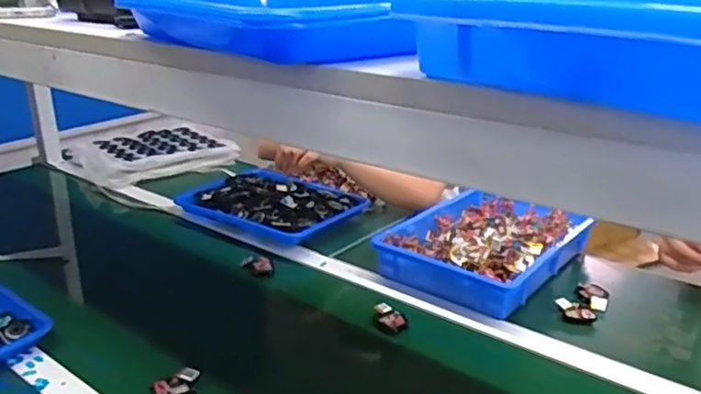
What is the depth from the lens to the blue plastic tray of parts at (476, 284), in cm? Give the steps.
Edges: (371, 245), (593, 220)
Actual span across the line of sight ≈ 37.4 cm
Span in the image = sqrt((593 - 371)^2 + (245 - 220)^2) = 223 px
Focal length ≈ 610 px
Distance = focal length * actual span / span in the image = 610 * 37.4 / 223 = 102.3 cm
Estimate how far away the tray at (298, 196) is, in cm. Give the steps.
Edges: (174, 199), (370, 204)
Actual span across the line of sight ≈ 38.9 cm
Span in the image = sqrt((370 - 174)^2 + (204 - 199)^2) = 196 px
Distance = focal length * actual span / span in the image = 610 * 38.9 / 196 = 121.1 cm
